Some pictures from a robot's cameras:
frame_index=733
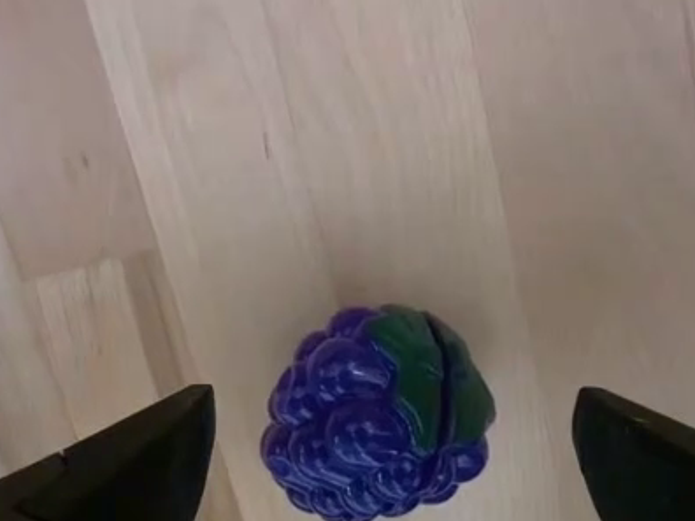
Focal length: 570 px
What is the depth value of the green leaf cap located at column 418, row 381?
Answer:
The depth of the green leaf cap located at column 418, row 381 is 4 in.
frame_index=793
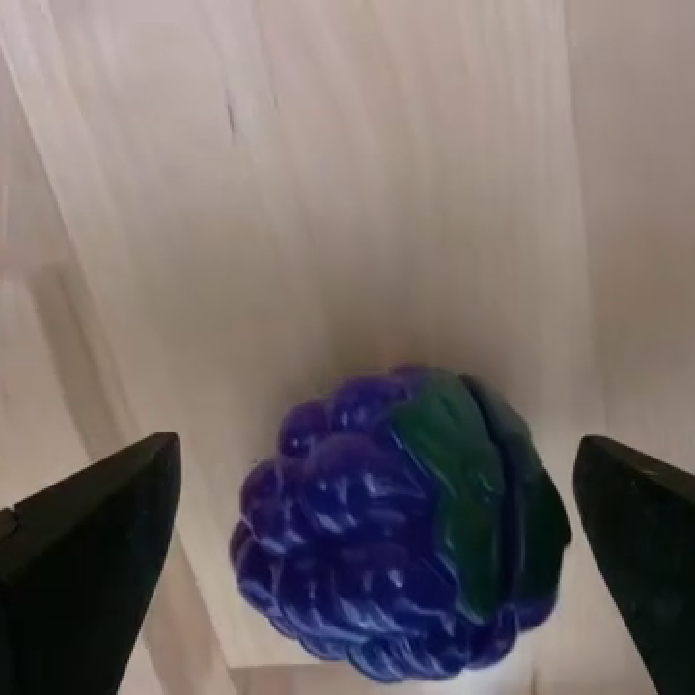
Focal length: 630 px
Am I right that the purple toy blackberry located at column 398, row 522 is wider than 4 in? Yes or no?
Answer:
No.
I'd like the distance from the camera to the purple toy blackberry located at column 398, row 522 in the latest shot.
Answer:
The purple toy blackberry located at column 398, row 522 in the latest shot appears at a camera distance of 3 in.
